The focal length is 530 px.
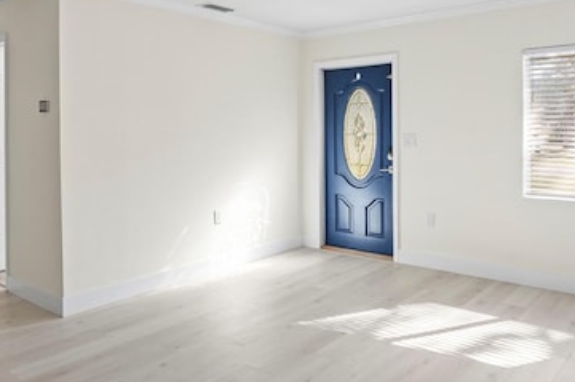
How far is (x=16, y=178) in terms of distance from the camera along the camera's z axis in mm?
4262

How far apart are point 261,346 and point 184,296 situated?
1170 mm

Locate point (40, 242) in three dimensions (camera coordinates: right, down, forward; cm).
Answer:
(-188, 38, 408)

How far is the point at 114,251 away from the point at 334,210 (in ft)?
8.63

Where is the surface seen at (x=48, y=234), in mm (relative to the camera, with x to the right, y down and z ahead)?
(-1778, 312, 3987)

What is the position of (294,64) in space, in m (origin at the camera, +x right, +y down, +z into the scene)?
(0.08, -1.44, 5.91)

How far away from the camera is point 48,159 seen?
12.8 feet

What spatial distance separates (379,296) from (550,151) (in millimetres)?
1873

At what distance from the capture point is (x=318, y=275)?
16.3ft

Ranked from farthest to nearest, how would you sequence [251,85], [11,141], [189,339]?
[251,85] > [11,141] > [189,339]

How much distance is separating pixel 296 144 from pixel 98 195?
2565 millimetres

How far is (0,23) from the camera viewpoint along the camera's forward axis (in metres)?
4.33

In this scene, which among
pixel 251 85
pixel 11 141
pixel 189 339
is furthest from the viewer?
pixel 251 85

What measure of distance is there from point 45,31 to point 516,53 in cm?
381

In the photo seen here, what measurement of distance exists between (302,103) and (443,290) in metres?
2.61

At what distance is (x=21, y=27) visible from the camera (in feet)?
13.4

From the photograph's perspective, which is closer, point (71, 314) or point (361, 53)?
point (71, 314)

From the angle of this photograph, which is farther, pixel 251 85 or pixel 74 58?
pixel 251 85

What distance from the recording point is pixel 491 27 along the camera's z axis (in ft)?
15.0

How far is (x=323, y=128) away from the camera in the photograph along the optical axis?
5.93 meters

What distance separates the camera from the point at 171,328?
12.1ft

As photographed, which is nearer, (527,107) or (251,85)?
(527,107)

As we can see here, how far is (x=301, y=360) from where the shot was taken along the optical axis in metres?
3.19
